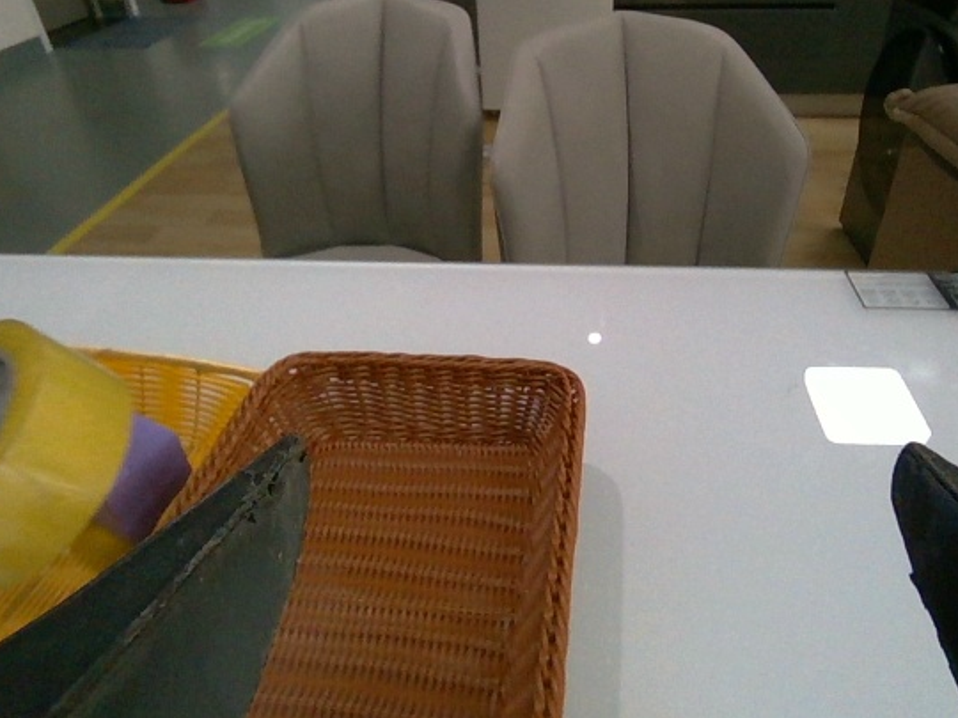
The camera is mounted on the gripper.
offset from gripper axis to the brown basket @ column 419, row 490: 9.8 cm left, 30.1 cm down
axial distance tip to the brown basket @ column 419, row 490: 29.6 cm
